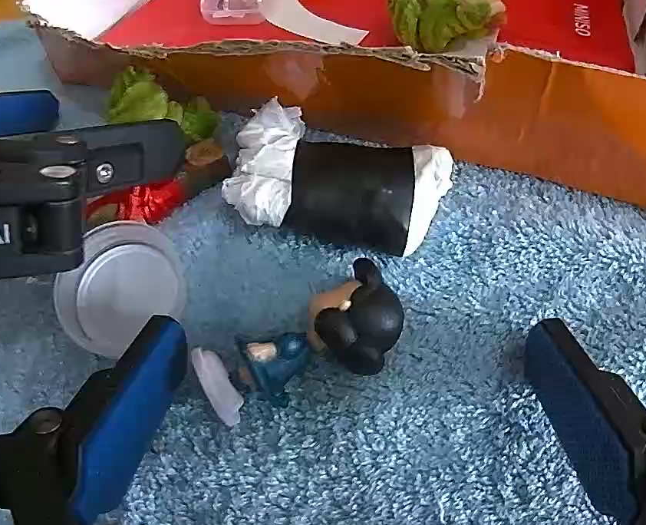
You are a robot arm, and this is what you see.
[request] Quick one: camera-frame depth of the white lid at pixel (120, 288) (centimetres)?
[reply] 13.8 cm.
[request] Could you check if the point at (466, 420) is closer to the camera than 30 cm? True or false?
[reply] True.
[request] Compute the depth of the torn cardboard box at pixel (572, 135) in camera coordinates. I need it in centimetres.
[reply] 11.2 cm.
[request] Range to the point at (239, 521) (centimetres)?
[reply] 10.3 cm.
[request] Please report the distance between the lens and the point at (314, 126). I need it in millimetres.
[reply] 153 mm.
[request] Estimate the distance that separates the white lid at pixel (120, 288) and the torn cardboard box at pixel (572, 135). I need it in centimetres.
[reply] 13.9 cm.
